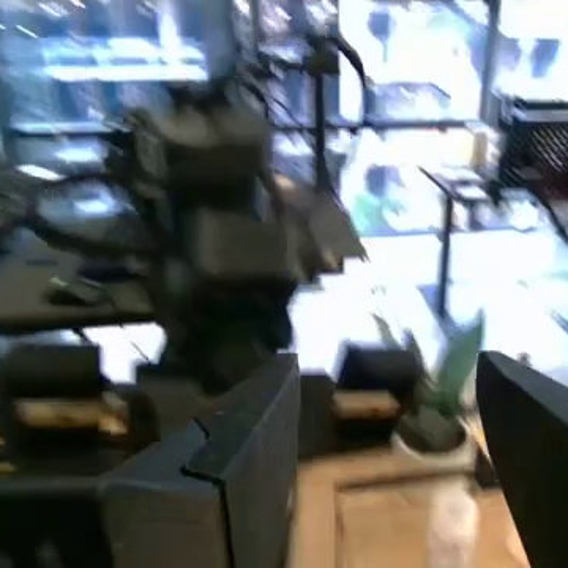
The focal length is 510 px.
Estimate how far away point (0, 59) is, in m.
3.08
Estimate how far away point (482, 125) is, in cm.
336.4
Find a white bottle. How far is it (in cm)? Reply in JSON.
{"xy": [455, 507], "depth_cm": 36.4}
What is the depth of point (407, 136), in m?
3.33
